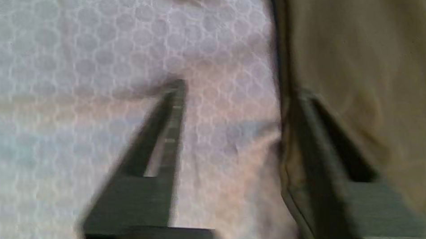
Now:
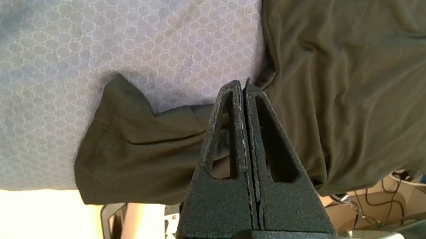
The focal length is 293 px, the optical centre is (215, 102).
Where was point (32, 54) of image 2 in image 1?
out of view
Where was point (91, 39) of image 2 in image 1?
out of view
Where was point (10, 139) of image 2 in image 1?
out of view
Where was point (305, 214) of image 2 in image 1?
on the gripper
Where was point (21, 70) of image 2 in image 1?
out of view
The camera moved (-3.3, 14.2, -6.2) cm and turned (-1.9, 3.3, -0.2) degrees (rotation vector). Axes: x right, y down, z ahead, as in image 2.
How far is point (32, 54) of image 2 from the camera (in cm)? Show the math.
In image 1: out of view, so can't triangulate
Estimated depth: about 18.0 cm
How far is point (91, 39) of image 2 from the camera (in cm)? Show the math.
In image 1: out of view, so can't triangulate
Estimated depth: about 18.4 cm
